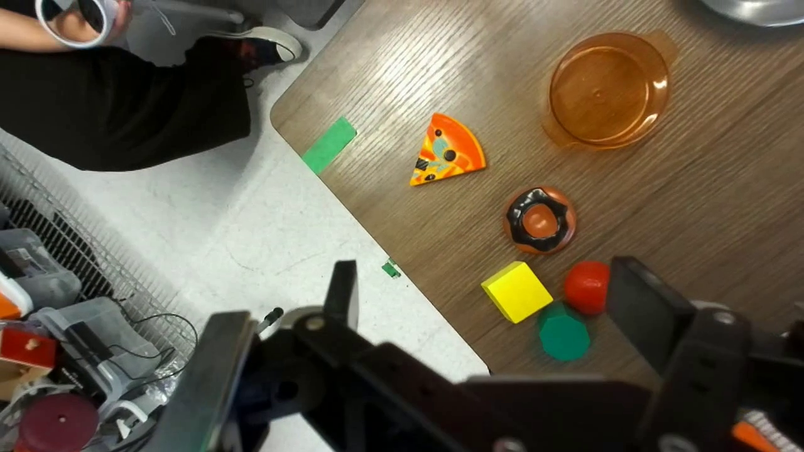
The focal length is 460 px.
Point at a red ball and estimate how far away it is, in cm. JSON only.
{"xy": [585, 284], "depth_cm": 37.5}
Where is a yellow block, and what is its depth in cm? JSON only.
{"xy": [515, 289], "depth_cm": 39.5}
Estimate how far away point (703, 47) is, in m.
0.359
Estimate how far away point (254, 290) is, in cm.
129.0
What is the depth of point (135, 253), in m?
1.364
